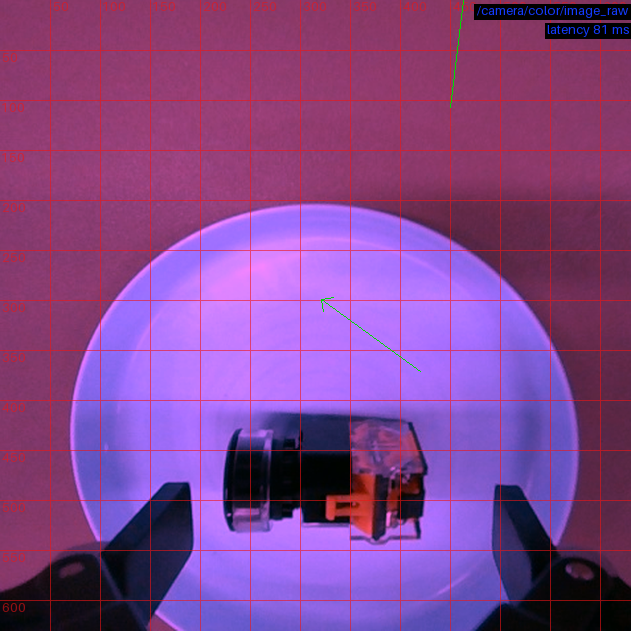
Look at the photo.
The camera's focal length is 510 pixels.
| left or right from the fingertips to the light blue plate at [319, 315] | left |
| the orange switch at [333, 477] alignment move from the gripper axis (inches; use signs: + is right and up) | (-0.1, +0.4) |
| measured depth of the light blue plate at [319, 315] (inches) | 7.5 |
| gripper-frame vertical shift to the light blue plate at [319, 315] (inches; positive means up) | +2.4 |
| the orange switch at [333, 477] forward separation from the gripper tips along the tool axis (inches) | 0.2 |
